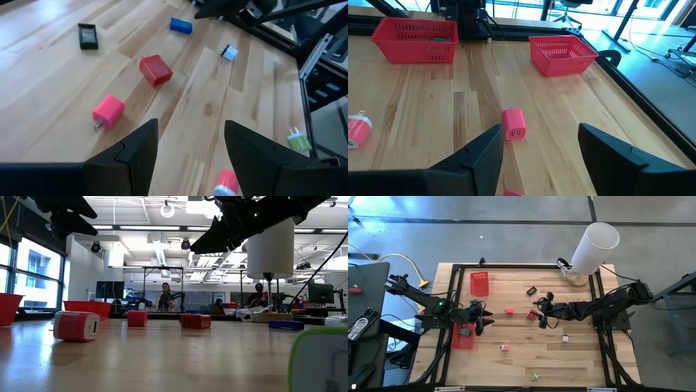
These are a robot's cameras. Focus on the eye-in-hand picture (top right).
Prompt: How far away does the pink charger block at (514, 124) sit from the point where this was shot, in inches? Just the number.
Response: 11.2

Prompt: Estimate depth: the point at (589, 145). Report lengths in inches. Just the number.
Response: 3.5

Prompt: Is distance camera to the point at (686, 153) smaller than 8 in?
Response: Nope.

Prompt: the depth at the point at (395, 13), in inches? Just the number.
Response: 17.5

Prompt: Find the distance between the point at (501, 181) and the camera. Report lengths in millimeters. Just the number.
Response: 250

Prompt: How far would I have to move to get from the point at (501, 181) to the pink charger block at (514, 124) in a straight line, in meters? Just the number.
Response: 0.084

